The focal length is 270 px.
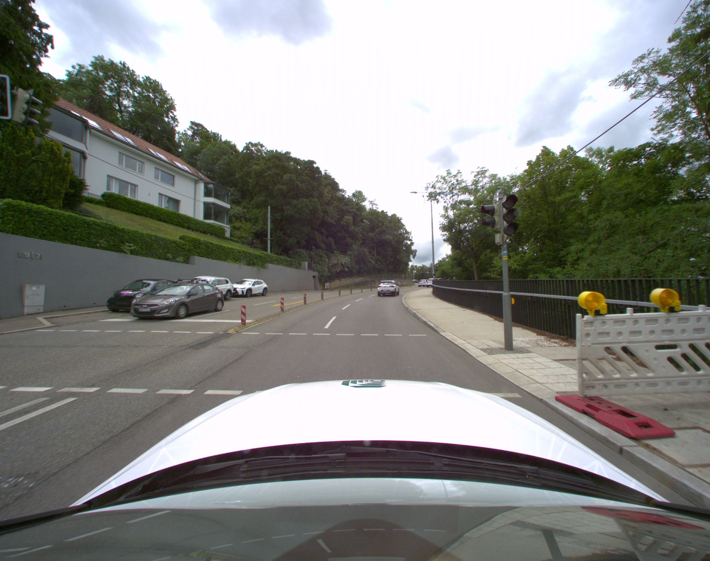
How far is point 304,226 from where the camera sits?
133 ft

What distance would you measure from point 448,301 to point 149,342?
14.1 m

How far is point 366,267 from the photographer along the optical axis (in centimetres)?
5529

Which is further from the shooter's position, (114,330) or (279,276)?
(279,276)

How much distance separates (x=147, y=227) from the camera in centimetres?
2372

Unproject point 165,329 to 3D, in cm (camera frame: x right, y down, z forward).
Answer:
(-615, 158, 839)

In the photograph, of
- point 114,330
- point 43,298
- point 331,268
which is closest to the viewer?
point 114,330

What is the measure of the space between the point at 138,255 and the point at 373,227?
5009cm

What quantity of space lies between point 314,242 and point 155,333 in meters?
44.8

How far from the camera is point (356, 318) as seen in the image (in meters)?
10.9

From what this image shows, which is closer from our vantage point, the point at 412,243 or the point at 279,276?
the point at 279,276

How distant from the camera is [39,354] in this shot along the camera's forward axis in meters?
5.48

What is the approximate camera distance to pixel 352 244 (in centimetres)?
6212

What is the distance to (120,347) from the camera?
6.10 metres

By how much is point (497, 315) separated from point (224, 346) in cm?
904

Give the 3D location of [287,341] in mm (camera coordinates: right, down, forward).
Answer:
(-1843, 1570, 6781)

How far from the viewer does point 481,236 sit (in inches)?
782

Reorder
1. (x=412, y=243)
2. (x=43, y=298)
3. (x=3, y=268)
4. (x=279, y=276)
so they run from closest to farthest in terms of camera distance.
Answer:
(x=3, y=268)
(x=43, y=298)
(x=279, y=276)
(x=412, y=243)

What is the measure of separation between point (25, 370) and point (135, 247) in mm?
13904

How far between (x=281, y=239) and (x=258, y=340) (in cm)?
3645

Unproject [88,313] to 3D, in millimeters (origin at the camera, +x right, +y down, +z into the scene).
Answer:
(-11749, 1468, 11495)

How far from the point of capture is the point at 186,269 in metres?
19.2

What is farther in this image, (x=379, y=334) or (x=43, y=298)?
(x=43, y=298)
